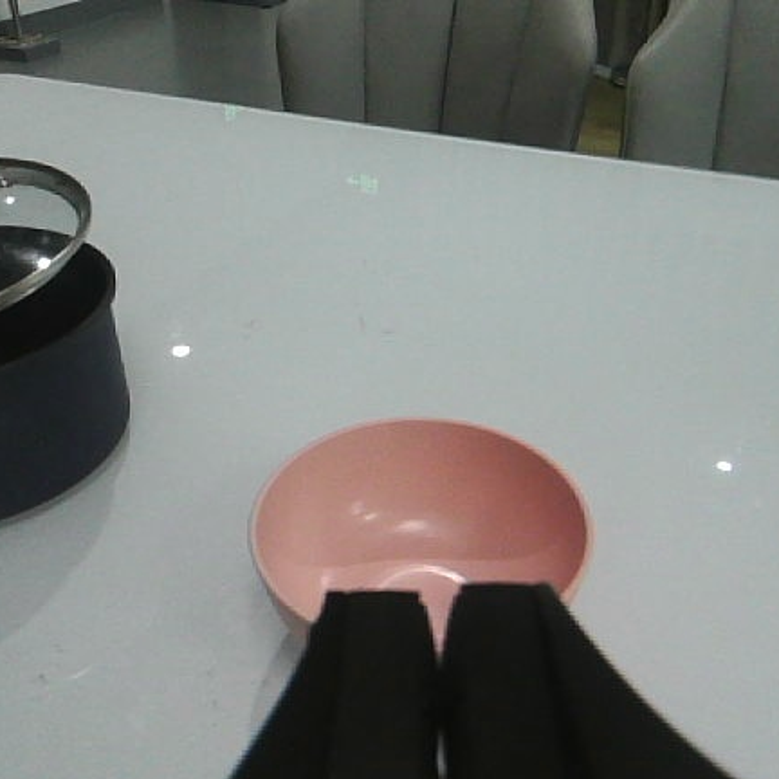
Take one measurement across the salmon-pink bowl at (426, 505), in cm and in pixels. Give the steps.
True size: about 13.3 cm
Edge pixels: (251, 519), (589, 543)
Size in pixels = sqrt((589 - 251)^2 + (543 - 519)^2) = 339 px
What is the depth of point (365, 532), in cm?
39.9
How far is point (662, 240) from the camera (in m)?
0.693
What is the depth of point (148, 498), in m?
0.446
